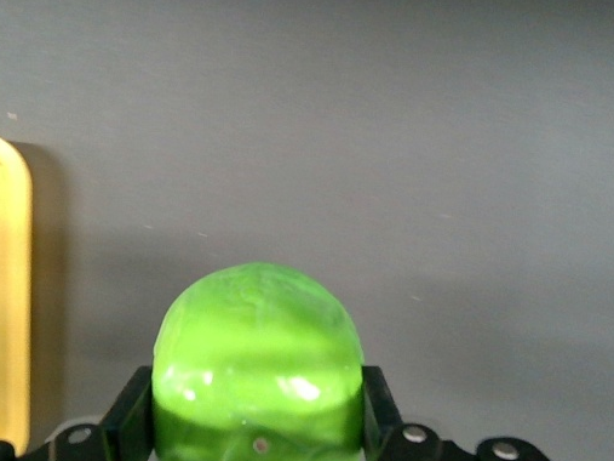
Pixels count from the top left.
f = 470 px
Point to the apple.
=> column 257, row 400
